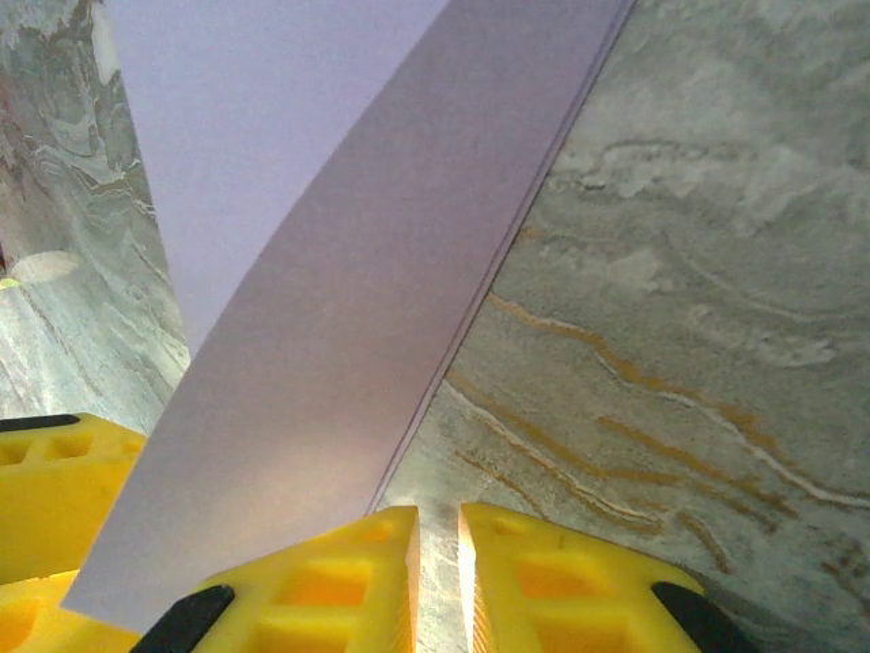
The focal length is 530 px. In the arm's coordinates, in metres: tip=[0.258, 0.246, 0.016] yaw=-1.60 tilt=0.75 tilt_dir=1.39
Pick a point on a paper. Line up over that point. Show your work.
Paper: pixel (390, 196)
Where the gripper would land: (454, 519)
Error right in the picture ≈ -0.007 m
Error up in the picture ≈ 0.057 m
Picture right, in the arm's axes = (cos(yaw), sin(yaw)) = (cos(-1.60), sin(-1.60)) = (-0.029, -1.000)
Picture up, in the arm's axes = (-sin(yaw), cos(yaw)) = (1.000, -0.029)
Move = error right × picture right + error up × picture up = -0.007 × (-0.029, -1.000) + 0.057 × (1.000, -0.029) = (0.057, 0.005) m
New position = tip + move = (0.258, 0.246) + (0.057, 0.005) = (0.315, 0.251) m
Distance to move = √(0.057² + 0.005²) = 0.057 m
Lined up already (within 0.02 m)? 0.057 ≥ 0.02, so no
